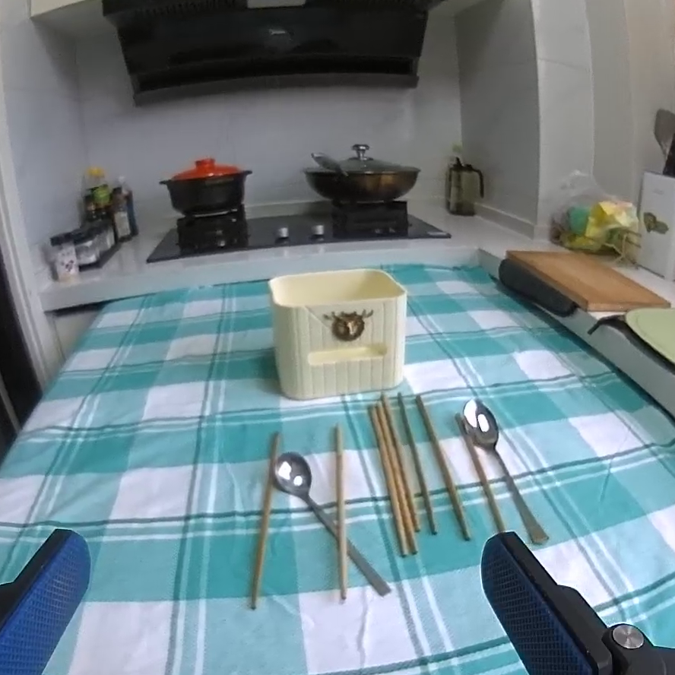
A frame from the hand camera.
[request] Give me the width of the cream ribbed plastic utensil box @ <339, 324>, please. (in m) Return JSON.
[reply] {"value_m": 0.158}
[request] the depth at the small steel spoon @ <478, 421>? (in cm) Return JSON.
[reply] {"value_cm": 48.4}
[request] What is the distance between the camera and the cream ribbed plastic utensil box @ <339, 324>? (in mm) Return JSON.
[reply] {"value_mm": 534}
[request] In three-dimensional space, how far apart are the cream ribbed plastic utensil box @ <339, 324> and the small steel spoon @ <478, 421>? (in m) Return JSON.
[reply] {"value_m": 0.192}
